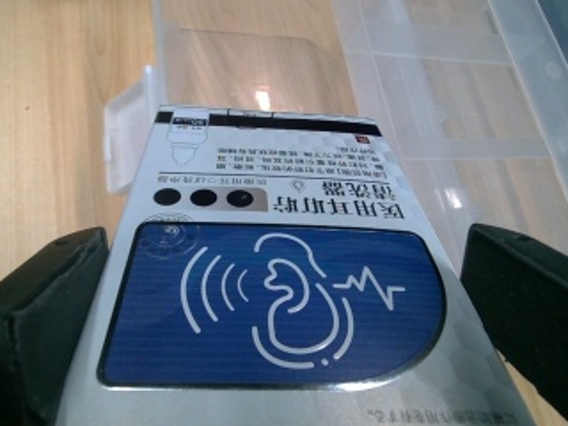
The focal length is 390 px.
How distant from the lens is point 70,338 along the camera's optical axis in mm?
66

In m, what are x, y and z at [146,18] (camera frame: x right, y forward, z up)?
(-0.129, 0.351, 0.183)

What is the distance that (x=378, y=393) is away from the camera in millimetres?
70

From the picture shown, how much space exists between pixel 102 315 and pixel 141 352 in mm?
11

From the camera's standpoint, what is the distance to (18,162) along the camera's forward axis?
27.6 centimetres

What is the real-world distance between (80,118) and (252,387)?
304mm

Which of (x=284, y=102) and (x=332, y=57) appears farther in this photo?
(x=332, y=57)

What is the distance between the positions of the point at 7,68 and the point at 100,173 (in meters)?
0.117

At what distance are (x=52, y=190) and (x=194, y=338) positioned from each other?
0.263 meters

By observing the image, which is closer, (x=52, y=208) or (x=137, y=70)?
(x=52, y=208)

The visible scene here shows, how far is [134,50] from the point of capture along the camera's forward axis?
0.337 meters

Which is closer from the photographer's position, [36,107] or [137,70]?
[36,107]

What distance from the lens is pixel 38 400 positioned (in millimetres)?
57

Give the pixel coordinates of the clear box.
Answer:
(428,107)

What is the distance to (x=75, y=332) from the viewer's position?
0.068 metres

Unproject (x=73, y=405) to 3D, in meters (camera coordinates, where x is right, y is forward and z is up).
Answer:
(-0.034, 0.060, -0.032)

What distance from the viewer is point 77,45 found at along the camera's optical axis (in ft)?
1.051

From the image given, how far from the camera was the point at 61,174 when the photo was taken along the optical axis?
0.283 metres

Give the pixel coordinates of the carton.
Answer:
(268, 178)
